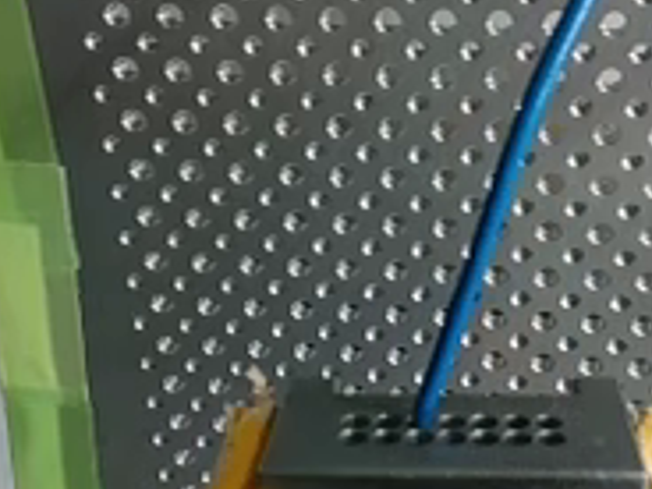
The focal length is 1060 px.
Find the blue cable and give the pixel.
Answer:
[515,178]

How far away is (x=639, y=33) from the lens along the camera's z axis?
1.206 ft

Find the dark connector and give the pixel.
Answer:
(455, 441)

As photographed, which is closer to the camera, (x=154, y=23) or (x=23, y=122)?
(x=154, y=23)

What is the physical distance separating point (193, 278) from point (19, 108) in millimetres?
93

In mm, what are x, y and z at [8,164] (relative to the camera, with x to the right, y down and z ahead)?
(-124, -31, 441)

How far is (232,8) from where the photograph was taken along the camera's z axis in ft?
1.303

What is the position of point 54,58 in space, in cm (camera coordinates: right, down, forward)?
(-10.0, -6.9, 41.7)

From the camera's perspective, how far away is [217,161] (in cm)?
42.1

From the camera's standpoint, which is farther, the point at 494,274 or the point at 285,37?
the point at 494,274

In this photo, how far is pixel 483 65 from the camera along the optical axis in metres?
0.384

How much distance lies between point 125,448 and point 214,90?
17.9 cm

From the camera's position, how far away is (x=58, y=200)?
44.3 cm

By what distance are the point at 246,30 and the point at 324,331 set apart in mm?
128

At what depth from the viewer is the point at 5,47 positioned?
41.9cm

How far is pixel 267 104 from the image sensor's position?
407 mm

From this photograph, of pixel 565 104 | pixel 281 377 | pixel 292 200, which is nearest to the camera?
pixel 565 104

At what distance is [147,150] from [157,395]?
114mm

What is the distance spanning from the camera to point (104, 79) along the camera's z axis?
0.416m
